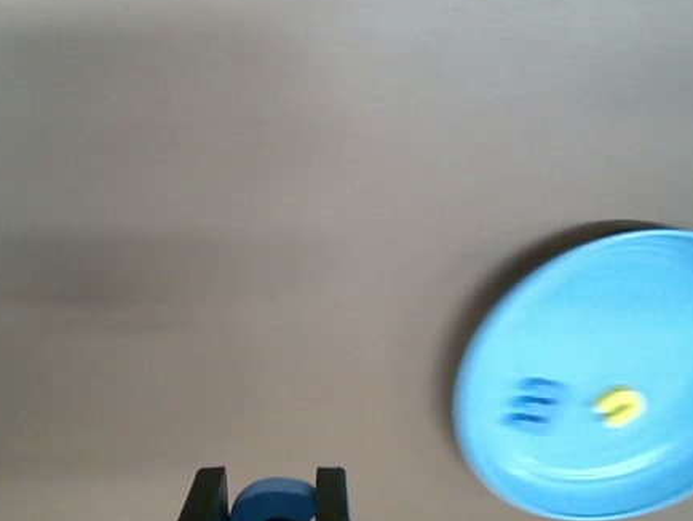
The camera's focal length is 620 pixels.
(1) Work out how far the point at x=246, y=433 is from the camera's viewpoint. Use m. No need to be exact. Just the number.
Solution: 0.37
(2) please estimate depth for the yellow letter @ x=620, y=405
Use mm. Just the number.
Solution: 385
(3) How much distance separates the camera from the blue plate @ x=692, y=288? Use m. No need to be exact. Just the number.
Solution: 0.36
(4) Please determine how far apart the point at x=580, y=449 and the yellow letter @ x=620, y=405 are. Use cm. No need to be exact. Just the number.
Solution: 4
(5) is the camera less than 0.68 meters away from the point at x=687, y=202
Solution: Yes.
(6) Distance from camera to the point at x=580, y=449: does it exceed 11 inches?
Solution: Yes.
